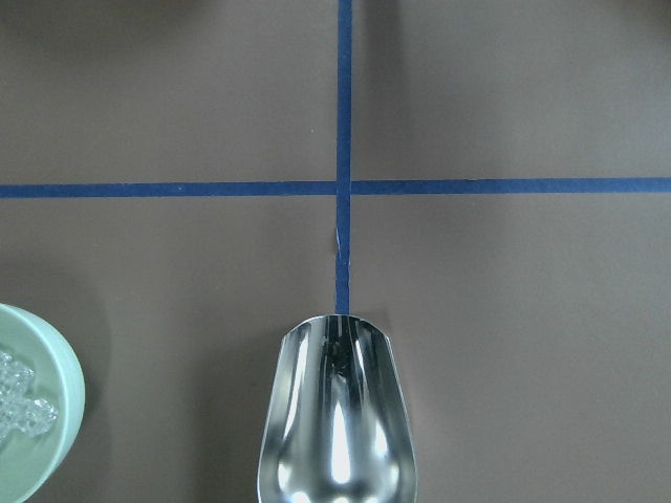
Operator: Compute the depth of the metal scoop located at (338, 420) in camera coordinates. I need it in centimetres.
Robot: 31.3 centimetres.
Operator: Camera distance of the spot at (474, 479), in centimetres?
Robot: 32.8 centimetres.
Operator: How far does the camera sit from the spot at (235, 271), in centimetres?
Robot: 34.7 centimetres.
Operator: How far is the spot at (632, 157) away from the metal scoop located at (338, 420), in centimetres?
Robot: 26.7 centimetres.
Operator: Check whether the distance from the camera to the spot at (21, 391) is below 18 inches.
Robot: Yes.
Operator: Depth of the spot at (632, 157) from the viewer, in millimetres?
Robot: 331 millimetres.
